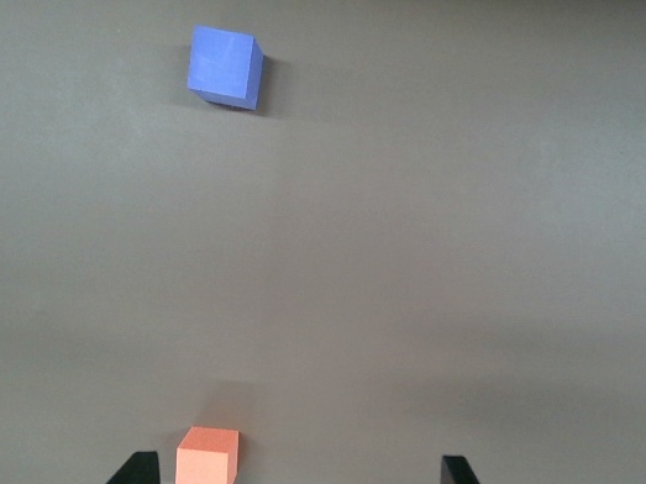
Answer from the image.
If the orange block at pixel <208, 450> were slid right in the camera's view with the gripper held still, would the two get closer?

yes

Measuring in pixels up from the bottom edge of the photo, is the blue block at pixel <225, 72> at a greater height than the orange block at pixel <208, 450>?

yes

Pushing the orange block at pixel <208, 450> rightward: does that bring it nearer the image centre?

yes

